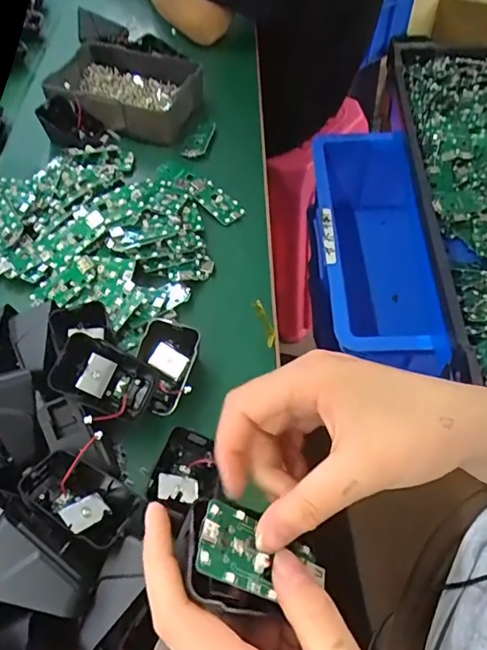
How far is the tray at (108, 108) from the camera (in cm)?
60.0
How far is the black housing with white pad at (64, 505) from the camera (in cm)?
32.0
